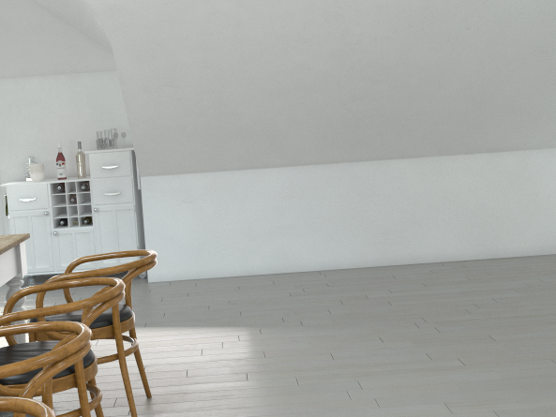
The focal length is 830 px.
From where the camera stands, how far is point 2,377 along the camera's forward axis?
205 centimetres

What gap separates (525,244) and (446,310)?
2121 millimetres

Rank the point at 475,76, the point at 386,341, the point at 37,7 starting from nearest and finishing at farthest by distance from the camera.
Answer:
1. the point at 386,341
2. the point at 475,76
3. the point at 37,7

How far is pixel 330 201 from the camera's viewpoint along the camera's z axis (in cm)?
713

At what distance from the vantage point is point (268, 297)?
244 inches

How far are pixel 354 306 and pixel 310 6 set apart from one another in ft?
6.70

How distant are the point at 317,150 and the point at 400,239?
3.54 ft

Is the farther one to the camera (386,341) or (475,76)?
(475,76)

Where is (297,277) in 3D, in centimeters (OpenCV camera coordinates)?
(16, 57, 690)

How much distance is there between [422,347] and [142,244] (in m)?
3.67

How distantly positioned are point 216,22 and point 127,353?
2.64 metres

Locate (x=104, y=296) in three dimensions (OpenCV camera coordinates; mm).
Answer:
(-605, 308, 2878)

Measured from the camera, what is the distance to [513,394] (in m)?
3.82

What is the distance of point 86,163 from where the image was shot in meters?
7.65

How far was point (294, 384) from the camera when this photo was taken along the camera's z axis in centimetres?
411

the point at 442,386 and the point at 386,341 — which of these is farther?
the point at 386,341

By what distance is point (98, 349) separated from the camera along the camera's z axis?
196 inches

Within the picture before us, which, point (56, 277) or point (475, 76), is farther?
point (475, 76)

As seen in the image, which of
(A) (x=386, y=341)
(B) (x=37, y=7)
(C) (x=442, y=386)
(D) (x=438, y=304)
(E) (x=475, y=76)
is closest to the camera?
(C) (x=442, y=386)

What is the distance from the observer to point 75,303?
9.19 ft

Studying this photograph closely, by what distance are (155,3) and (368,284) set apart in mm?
2688

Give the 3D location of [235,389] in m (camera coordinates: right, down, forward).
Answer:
(-0.21, 0.88, 4.08)

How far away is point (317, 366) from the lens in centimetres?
438
